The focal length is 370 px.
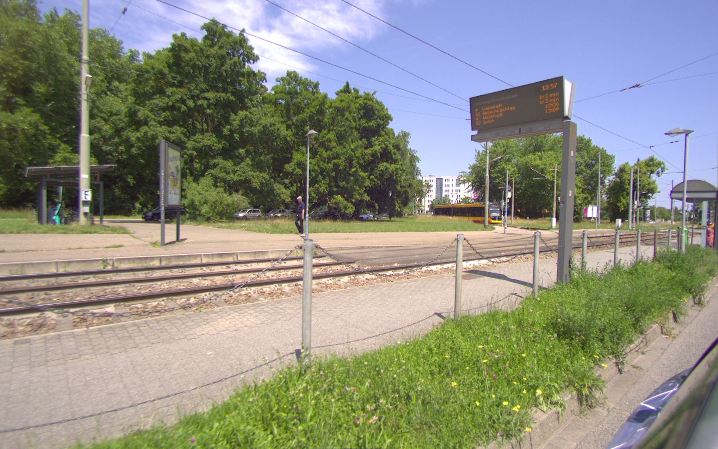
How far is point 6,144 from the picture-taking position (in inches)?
1397

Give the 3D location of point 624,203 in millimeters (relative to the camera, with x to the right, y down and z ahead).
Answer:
(50516, -3005, 69398)

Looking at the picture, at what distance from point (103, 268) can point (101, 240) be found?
5206 millimetres

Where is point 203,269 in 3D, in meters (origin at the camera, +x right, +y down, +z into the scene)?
(-3.72, 1.16, 9.16)

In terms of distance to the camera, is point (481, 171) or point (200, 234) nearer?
point (200, 234)

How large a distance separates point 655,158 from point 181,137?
8203 centimetres

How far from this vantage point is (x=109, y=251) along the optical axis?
9547 mm

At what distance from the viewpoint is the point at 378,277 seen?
28.1 feet

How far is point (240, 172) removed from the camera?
28.0 m

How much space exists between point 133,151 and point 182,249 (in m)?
21.1

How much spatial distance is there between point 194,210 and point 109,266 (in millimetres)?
19190

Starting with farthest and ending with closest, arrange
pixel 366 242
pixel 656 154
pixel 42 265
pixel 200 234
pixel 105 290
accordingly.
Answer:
pixel 656 154
pixel 200 234
pixel 366 242
pixel 42 265
pixel 105 290

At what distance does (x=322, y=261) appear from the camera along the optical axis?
36.6 feet

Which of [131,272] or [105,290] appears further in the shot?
[131,272]

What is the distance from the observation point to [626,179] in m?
68.6

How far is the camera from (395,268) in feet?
31.3

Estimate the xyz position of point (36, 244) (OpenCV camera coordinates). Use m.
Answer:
(-9.38, 0.68, 10.96)

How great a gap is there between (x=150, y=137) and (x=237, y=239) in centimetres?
1621

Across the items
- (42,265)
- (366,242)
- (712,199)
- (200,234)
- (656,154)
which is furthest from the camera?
(656,154)

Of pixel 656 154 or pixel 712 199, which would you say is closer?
pixel 712 199

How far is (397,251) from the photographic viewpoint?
1316cm

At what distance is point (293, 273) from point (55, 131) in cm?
4056

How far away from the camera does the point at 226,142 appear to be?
31865 millimetres
